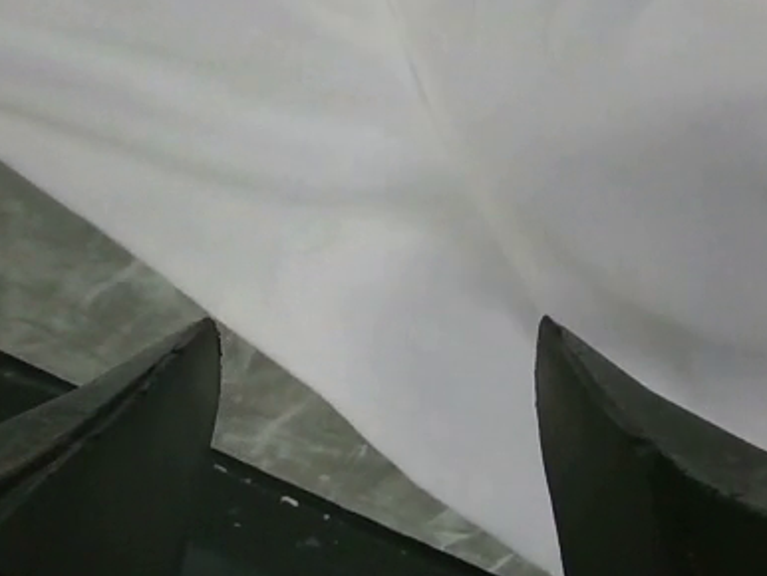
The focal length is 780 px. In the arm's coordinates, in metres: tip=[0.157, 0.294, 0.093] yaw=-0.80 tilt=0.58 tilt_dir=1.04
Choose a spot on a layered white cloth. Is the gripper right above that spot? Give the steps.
Layered white cloth: pixel (638, 60)
Spot straight below the gripper: (433, 228)
Error right in the picture ≈ 0.052 m
Error up in the picture ≈ 0.047 m
Picture right, in the arm's axes = (cos(yaw), sin(yaw)) = (cos(-0.80), sin(-0.80)) = (0.697, -0.717)
Picture up, in the arm's axes = (-sin(yaw), cos(yaw)) = (0.717, 0.697)
Move = error right * picture right + error up * picture up = 0.052 * (0.697, -0.717) + 0.047 * (0.717, 0.697) = (0.070, -0.005) m
New position = tip + move = (0.157, 0.294) + (0.070, -0.005) = (0.227, 0.289) m
Distance to move = sqrt(0.070^2 + (-0.005)^2) = 0.070 m
Lined up (within 0.02 m)? 0.070 >= 0.02, so no
